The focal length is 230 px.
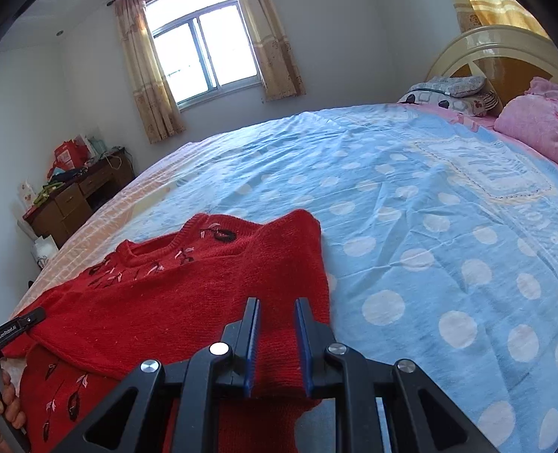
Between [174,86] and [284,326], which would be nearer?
[284,326]

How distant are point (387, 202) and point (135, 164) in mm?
2425

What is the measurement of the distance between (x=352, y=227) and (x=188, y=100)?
6.950 ft

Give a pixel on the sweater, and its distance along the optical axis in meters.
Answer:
(183,297), 0.174 meters

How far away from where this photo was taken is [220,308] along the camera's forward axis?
15.3 cm

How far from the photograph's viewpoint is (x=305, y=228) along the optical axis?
197 millimetres

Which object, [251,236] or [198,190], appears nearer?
[251,236]

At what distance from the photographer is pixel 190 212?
13.84 inches

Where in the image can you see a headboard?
[497,51]

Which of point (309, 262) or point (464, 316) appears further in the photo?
point (309, 262)

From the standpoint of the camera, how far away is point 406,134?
46.4 cm

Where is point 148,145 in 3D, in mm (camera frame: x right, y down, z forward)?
(-1250, -806, 1907)

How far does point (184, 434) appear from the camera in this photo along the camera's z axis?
35mm

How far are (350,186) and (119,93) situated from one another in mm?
2440

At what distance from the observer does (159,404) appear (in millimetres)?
51

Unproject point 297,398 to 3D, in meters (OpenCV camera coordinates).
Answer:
(0.009, 0.082, 0.089)

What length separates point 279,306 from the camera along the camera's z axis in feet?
0.455

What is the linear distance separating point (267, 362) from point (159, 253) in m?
0.208

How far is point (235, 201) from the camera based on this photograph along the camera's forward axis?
0.338 m
